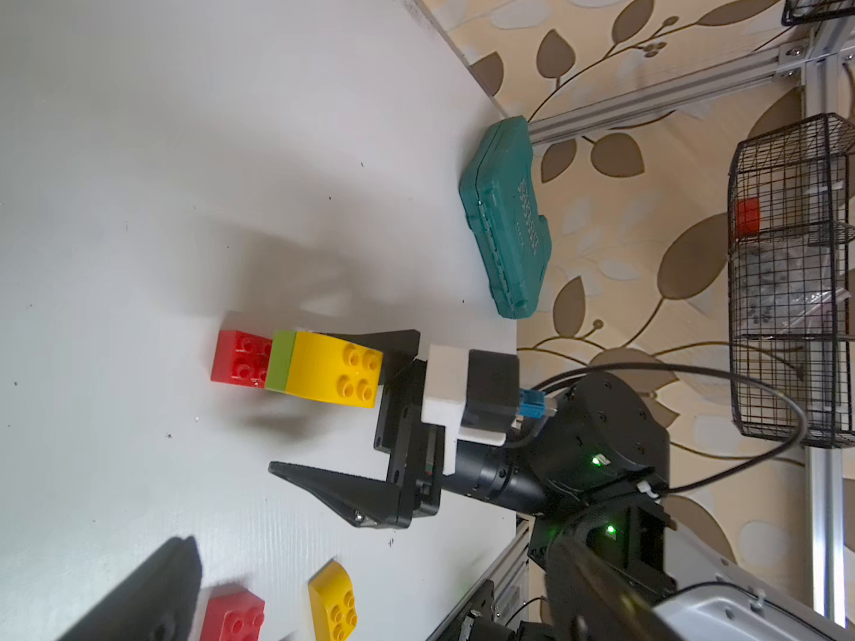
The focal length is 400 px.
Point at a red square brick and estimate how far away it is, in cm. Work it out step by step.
Pixel: (240, 356)
Opposite edges: (237, 385), (246, 333)
Size in the image = √((246 − 237)² + (385 − 333)²) = 53 px
Physical size ≈ 3.2 cm
Depth = focal length × physical size ÷ size in the image = 400 × 3.2 ÷ 53 = 24.2 cm
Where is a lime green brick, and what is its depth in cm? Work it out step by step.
Pixel: (281, 359)
Opposite edges: (273, 390), (287, 331)
Size in the image = √((287 − 273)² + (390 − 331)²) = 61 px
Physical size ≈ 3.3 cm
Depth = focal length × physical size ÷ size in the image = 400 × 3.3 ÷ 61 = 21.6 cm
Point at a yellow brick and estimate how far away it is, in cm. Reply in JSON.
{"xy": [335, 374], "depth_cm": 21.9}
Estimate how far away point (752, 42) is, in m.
0.571
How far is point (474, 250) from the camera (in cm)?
59.0
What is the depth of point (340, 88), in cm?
35.9
